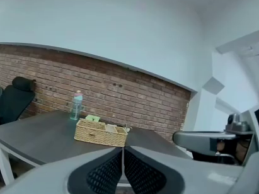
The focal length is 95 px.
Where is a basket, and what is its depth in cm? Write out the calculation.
Pixel: (100, 133)
Endpoints: (75, 128), (126, 138)
Size in the image = sqrt((126 - 75)**2 + (138 - 128)**2) = 52 px
Actual size ~ 30.3 cm
Depth = focal length * actual size / size in the image = 95 * 30.3 / 52 = 55.4 cm
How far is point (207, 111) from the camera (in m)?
1.18
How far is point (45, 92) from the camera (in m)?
0.95
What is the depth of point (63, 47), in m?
0.85
